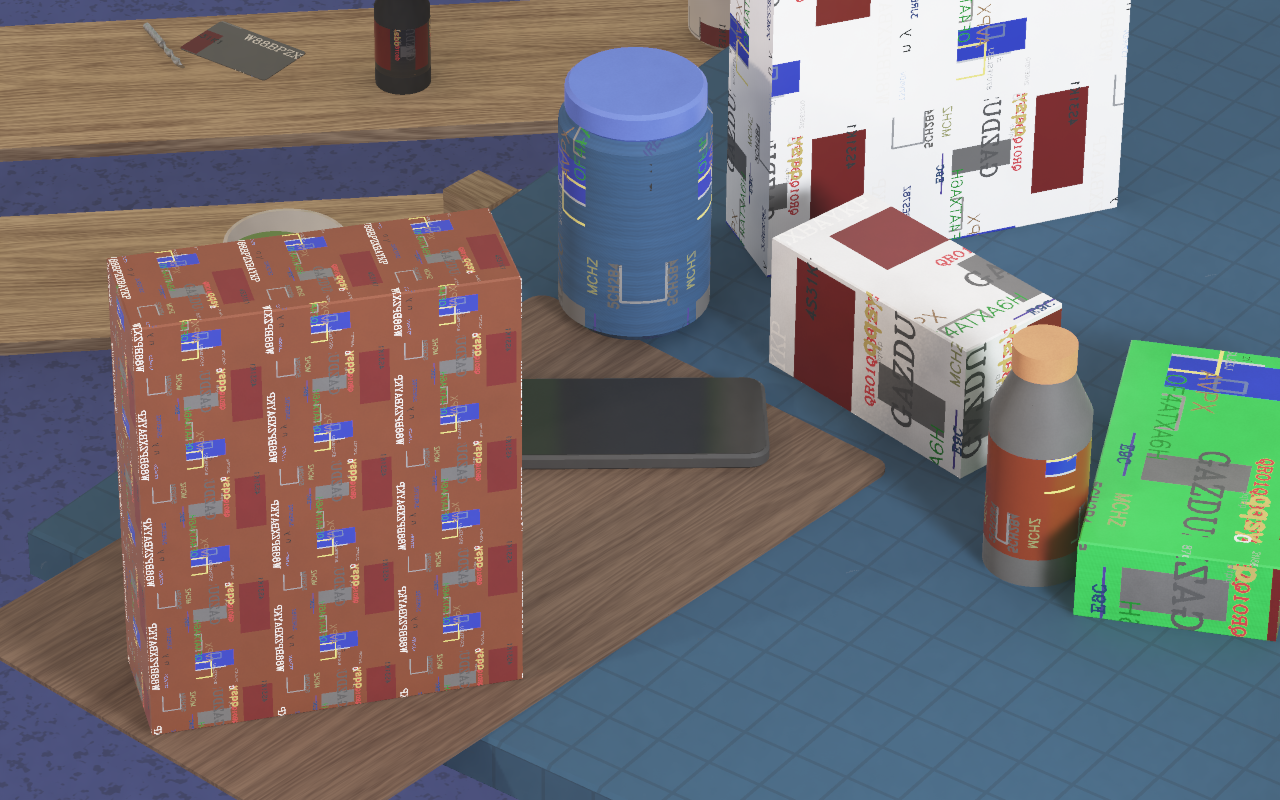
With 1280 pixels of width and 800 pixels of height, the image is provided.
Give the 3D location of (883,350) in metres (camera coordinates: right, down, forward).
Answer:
(0.116, -0.024, 2.643)

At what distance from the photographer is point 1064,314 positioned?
9.044 ft

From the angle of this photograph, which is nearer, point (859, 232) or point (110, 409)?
point (859, 232)

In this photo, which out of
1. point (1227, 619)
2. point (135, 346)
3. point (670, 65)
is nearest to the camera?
point (135, 346)

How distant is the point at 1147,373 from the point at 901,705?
0.246 m

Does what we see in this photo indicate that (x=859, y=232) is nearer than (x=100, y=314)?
Yes

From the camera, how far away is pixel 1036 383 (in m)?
2.511

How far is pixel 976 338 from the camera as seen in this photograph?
260.3 centimetres

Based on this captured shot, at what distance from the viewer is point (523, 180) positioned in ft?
15.028

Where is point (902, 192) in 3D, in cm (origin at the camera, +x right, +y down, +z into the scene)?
(13.2, -10.4, 278.4)

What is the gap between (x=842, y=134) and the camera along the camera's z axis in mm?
2751

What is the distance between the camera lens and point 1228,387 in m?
2.628

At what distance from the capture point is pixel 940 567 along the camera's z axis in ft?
8.449

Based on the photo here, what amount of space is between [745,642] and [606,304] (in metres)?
0.255

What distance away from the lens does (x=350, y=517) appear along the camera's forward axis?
242.2 cm

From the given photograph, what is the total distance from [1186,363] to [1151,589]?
0.160 meters

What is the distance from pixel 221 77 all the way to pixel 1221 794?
2.041m
